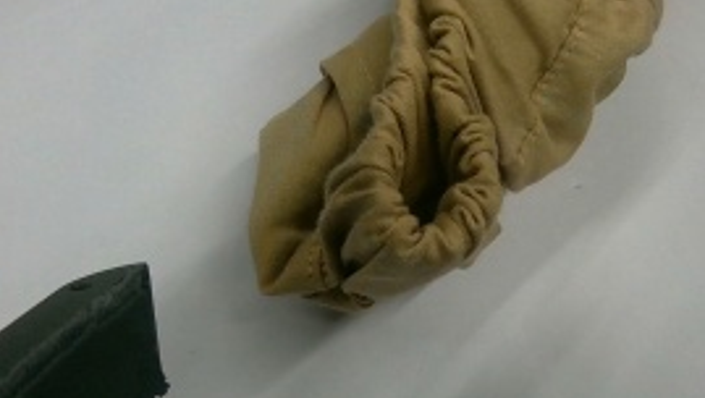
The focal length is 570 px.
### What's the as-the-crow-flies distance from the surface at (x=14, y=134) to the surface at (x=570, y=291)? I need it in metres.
0.157 metres

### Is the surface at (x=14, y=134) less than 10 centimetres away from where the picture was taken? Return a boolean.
False

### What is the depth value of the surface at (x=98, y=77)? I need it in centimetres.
17.8 centimetres

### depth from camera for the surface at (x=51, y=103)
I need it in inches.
6.7 inches

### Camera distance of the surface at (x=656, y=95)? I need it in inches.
7.8 inches

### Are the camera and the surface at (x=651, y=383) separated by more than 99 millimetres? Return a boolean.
True

